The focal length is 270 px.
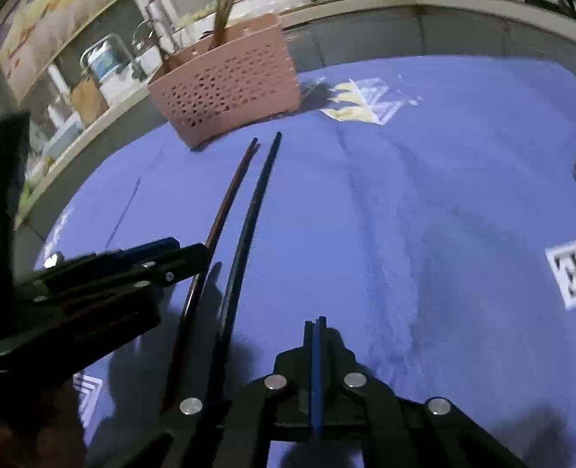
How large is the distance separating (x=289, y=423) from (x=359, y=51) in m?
0.938

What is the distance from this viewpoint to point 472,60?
28.1 centimetres

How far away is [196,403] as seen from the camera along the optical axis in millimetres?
64

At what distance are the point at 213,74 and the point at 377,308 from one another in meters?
0.276

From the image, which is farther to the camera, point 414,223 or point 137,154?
point 137,154

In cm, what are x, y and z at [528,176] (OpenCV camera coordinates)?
(16.2, -4.6, 12.6)

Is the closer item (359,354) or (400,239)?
(359,354)

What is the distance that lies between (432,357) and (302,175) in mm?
151

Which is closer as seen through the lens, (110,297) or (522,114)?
(110,297)

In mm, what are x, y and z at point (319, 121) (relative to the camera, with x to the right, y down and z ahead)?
(28, -110, 246)

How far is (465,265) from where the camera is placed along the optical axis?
113mm

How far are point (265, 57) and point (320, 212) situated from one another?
0.192m

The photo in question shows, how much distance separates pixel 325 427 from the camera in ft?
0.201

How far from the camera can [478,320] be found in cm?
9.5

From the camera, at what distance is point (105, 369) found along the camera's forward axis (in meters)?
0.163

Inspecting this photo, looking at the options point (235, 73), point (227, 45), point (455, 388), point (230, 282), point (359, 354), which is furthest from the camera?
point (235, 73)

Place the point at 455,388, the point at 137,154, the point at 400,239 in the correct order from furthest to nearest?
the point at 137,154 > the point at 400,239 > the point at 455,388

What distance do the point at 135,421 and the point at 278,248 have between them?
0.154m

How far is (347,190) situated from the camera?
0.566ft

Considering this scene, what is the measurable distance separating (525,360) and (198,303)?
0.612 feet

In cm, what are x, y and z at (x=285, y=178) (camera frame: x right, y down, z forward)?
(-0.3, -4.2, 20.4)

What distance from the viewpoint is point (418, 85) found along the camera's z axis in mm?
246

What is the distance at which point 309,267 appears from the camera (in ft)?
0.483
